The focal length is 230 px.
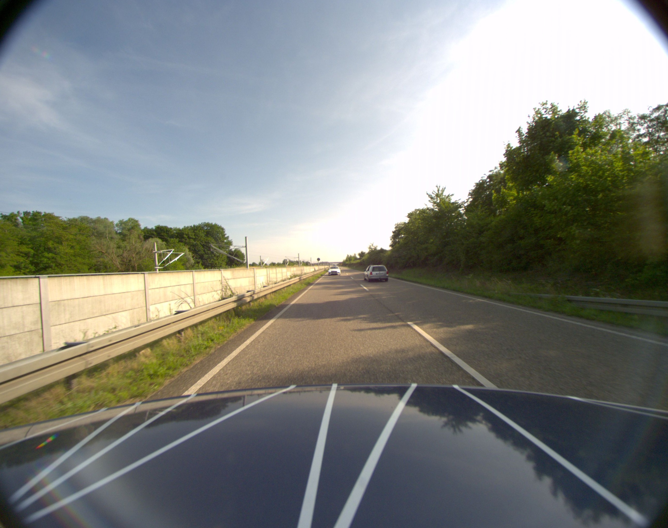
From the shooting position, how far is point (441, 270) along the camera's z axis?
75.9 feet

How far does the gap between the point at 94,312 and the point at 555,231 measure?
2320 centimetres

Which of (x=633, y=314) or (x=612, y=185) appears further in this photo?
(x=612, y=185)

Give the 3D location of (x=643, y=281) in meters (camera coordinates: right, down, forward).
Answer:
(9.41, 0.46, 7.16)

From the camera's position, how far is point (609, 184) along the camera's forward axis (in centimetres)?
925

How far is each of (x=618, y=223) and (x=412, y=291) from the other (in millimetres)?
8125

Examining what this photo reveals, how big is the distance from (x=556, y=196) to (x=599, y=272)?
11.6ft

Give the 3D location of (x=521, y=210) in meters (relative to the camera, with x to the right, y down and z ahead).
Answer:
(10.32, -3.11, 12.98)

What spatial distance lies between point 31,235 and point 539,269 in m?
77.9

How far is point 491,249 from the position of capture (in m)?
15.5

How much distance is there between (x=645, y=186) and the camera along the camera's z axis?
7440 millimetres

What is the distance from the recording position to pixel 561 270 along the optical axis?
1135cm

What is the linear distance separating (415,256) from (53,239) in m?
80.0

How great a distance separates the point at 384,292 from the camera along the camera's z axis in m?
13.2

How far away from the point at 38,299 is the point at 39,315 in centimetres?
63

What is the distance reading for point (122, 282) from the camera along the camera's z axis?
12840mm

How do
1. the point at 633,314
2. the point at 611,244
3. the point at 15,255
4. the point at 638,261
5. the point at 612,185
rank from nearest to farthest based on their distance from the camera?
1. the point at 633,314
2. the point at 638,261
3. the point at 611,244
4. the point at 612,185
5. the point at 15,255

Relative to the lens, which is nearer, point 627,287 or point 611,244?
point 627,287

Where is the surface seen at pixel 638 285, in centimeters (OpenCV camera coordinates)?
(1025, 62, 794)

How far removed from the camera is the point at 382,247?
225 ft

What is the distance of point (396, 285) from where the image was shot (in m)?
16.9

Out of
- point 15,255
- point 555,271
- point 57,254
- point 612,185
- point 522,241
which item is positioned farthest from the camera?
point 57,254

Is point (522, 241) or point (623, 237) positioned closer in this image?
point (623, 237)
